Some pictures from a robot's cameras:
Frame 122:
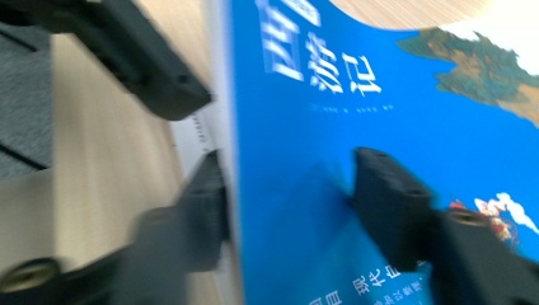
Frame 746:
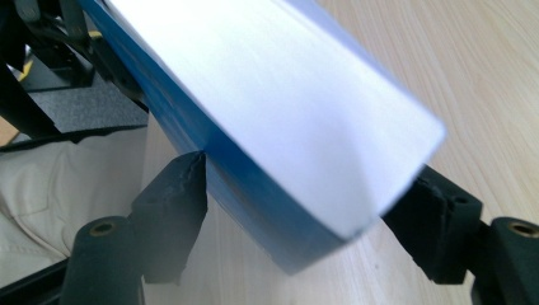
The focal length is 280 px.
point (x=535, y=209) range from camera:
276 millimeters
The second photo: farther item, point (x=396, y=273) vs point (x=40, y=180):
Point (x=40, y=180)
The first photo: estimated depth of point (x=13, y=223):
181 millimeters
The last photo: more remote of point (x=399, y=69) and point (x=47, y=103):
Point (x=47, y=103)
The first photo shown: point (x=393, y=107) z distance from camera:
190 millimeters
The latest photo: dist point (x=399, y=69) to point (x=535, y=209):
211 millimeters
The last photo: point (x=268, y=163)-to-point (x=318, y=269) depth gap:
187 millimeters
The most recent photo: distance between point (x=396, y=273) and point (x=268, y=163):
244 millimeters
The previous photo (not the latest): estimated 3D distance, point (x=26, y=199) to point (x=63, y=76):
90 millimeters
